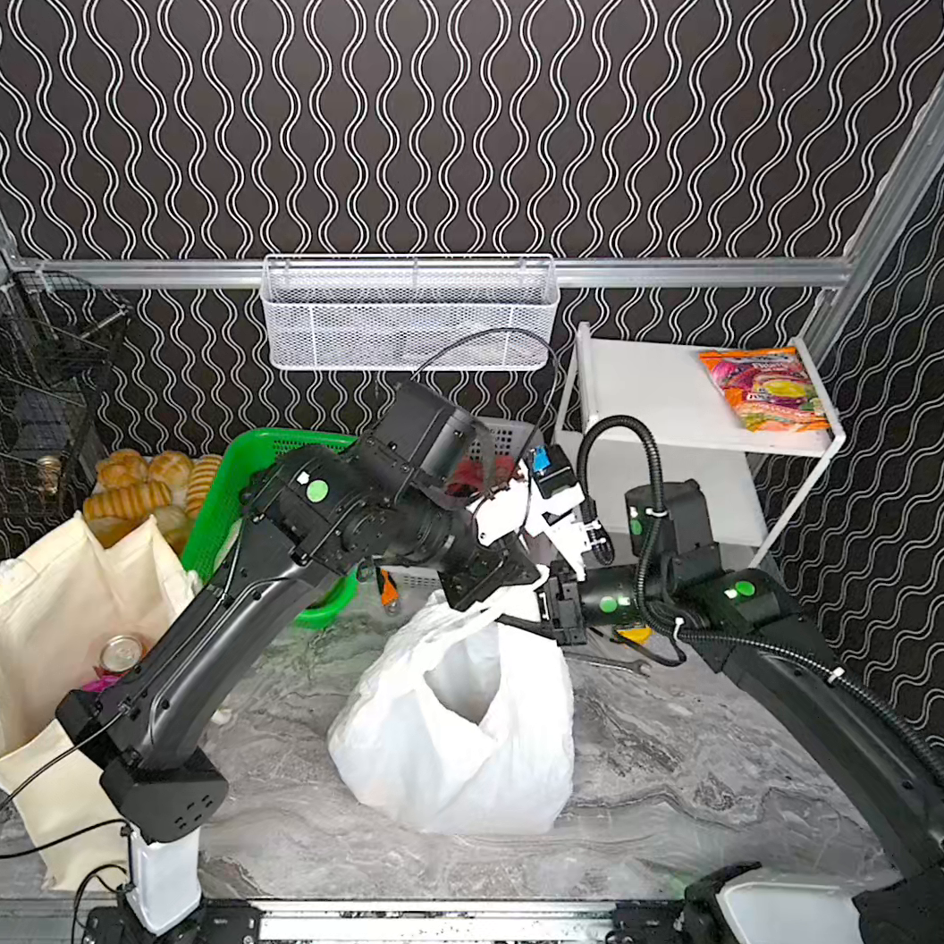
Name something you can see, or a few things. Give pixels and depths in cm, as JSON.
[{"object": "orange candy bag", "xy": [771, 390], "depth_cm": 81.2}]
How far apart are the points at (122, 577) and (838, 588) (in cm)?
99.8
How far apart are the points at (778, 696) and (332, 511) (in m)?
0.368
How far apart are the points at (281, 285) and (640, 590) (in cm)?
64.9
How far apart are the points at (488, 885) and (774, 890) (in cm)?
32.3
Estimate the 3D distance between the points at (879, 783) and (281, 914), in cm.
63.6
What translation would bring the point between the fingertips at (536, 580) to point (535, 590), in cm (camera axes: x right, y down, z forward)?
0.2, 1.0, 1.8
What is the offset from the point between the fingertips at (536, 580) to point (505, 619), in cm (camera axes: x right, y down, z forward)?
-2.0, 4.2, 5.4
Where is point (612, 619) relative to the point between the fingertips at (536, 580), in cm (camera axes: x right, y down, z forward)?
7.4, 3.7, 1.0
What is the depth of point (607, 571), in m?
0.638
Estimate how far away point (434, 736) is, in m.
0.684
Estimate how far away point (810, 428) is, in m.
0.800
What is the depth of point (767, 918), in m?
0.601
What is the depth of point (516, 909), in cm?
79.4
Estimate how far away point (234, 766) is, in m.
0.888
